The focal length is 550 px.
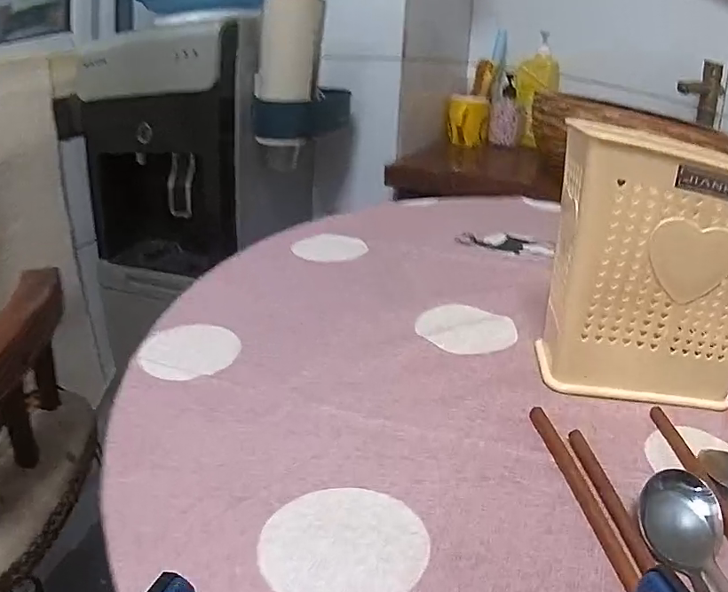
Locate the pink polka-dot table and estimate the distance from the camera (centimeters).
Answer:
(380, 390), 31.0 centimeters

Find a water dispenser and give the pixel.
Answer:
(167,168)

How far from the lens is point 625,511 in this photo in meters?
0.21

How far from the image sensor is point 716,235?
250mm

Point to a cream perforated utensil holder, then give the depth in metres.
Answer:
[673, 283], 0.267 metres

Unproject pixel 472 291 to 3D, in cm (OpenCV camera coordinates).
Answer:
(8.7, -0.5, 43.4)

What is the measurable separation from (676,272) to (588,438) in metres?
0.11

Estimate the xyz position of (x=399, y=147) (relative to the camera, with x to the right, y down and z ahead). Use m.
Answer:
(0.058, -0.270, 0.960)

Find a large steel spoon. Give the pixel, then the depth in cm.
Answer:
(682,524), 19.1 cm

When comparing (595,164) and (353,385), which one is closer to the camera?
(595,164)

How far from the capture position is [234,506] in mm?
227

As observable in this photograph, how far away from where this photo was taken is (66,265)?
898 mm

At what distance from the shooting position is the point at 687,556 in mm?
183

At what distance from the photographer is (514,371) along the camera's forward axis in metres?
0.33

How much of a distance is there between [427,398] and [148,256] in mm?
792

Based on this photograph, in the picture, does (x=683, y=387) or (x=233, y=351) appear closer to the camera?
(x=683, y=387)

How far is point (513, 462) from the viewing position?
25.3 cm

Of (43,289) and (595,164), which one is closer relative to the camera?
(595,164)

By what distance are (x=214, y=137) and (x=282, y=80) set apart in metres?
0.12

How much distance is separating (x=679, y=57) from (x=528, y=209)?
2.364 feet

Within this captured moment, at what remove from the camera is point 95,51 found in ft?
2.50
